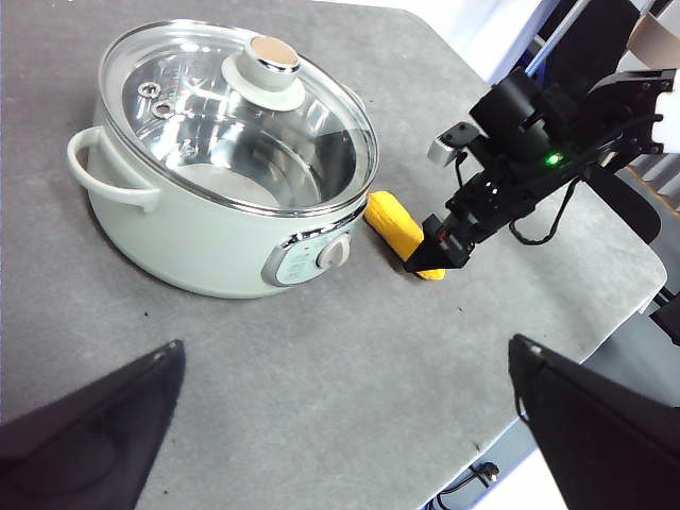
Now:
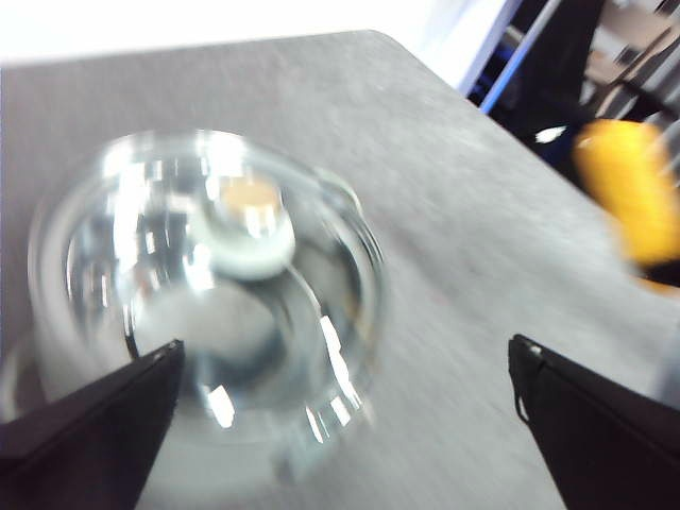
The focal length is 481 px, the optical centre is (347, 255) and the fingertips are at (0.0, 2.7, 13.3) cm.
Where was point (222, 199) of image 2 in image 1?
[253, 48]
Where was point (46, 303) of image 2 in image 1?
[110, 105]
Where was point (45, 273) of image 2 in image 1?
[109, 87]
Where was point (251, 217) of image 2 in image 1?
[272, 67]
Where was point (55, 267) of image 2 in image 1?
[118, 86]
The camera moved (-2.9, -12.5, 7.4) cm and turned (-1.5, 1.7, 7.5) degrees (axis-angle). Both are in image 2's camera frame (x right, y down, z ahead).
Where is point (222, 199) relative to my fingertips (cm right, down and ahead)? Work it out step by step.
Same point in image 1: (253, 48)
Lens distortion: small
With the camera's turn undone = (253, 48) rotated by (1.5, -1.7, -7.5) degrees = (209, 47)
Parallax in y = 47 − 199 = -152 px
Pixels from centre = 47 − 255 = -208 px
Depth = (focal length × move down − pixels from centre × move ahead) ÷ parallax = (481 × (-12.5) − (-208) × 7.4) ÷ (-152) = (-6012.5 − (-1539.2)) ÷ (-152) = -4473.3 ÷ (-152) = 29.4 cm
Right of the camera = (x − centre x) × depth ÷ focal length = (222 − 347) × 29.4 ÷ 481 = -7.6 cm
Down from the camera = (y − centre y) × depth ÷ focal length = (199 − 255) × 29.4 ÷ 481 = -3.4 cm
Offset = (right, down, depth) − fingertips = (-7.6, -3.4, 29.4) − (0.0, 2.7, 13.3) = (-7.6, -6.1, 16.1) cm
Would the fingertips close on that exact spot? no
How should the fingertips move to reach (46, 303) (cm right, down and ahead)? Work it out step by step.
Same point in image 1: (110, 105)
Lens distortion: small
With the camera's turn undone = (110, 105) rotated by (1.5, -1.7, -7.5) degrees = (71, 123)
Parallax in y = 123 − 303 = -180 px
Pixels from centre = 123 − 255 = -132 px
Depth = (focal length × move down − pixels from centre × move ahead) ÷ parallax = (481 × (-12.5) − (-132) × 7.4) ÷ (-180) = (-6012.5 − (-976.8)) ÷ (-180) = -5035.7 ÷ (-180) = 28.0 cm
Right of the camera = (x − centre x) × depth ÷ focal length = (46 − 347) × 28.0 ÷ 481 = -17.5 cm
Down from the camera = (y − centre y) × depth ÷ focal length = (303 − 255) × 28.0 ÷ 481 = 2.8 cm
Offset = (right, down, depth) − fingertips = (-17.5, 2.8, 28.0) − (0.0, 2.7, 13.3) = (-17.5, 0.1, 14.7) cm
Would the fingertips close on that exact spot? no
